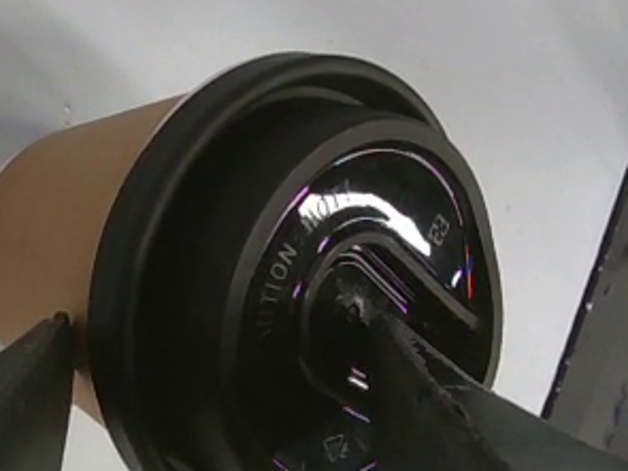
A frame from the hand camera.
Can you tell how far the spot at [609, 325] is from the camera (centimeters)? Number only.
Answer:
44.8
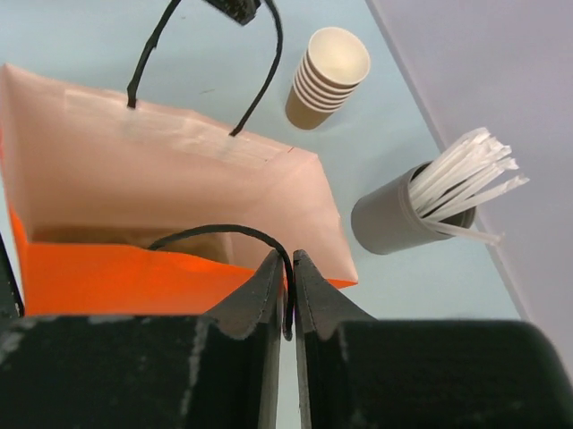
Can you tell how far the spot at [188, 42] is from the camera (centimeters)? Number only.
Answer:
56.5
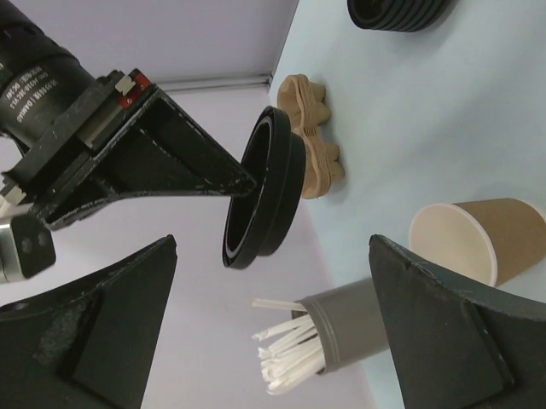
Can you tell how far the spot at [166, 276] is from the camera (centimeters)? Number only.
Answer:
13.7
